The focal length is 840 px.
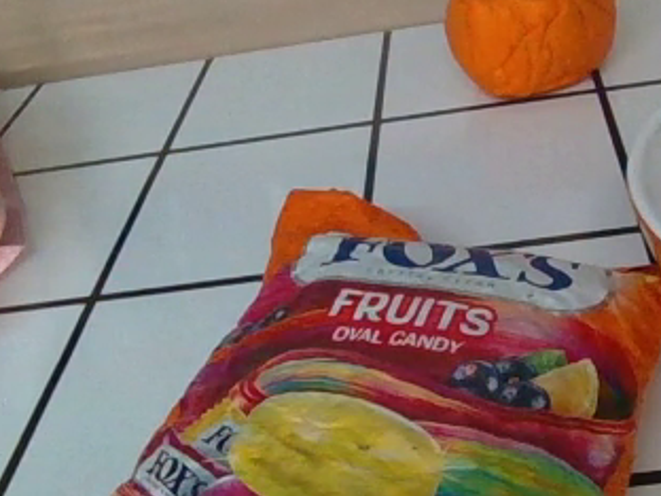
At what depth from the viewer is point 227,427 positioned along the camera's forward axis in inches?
8.12

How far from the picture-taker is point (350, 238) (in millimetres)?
256

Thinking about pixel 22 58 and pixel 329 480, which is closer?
pixel 329 480

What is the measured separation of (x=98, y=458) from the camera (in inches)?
10.07

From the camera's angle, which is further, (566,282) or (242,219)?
(242,219)

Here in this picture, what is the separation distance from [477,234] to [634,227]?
0.055m

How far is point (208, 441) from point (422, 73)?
24.9 cm

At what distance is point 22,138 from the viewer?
444mm

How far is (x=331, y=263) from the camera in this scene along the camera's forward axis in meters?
0.247

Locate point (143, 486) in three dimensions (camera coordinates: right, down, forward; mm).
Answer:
(-43, 56, 204)

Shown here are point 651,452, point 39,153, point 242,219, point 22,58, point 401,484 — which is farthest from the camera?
point 22,58

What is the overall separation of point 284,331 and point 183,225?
0.422ft

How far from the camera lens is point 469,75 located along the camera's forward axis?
0.365 metres

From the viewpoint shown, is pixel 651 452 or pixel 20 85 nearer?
pixel 651 452

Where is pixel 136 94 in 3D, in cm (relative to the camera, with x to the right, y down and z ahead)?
(-10.0, -8.1, 45.6)

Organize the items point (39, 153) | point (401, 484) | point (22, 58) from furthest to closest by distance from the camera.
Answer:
1. point (22, 58)
2. point (39, 153)
3. point (401, 484)

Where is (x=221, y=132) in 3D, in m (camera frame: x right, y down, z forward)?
(-0.050, -0.054, 0.401)

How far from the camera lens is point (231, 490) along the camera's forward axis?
0.630 ft

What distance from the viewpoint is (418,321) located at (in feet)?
0.706

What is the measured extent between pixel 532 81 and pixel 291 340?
184 millimetres

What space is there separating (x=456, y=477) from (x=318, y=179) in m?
0.189

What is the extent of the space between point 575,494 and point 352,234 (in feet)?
0.381

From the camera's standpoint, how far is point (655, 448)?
8.10 inches
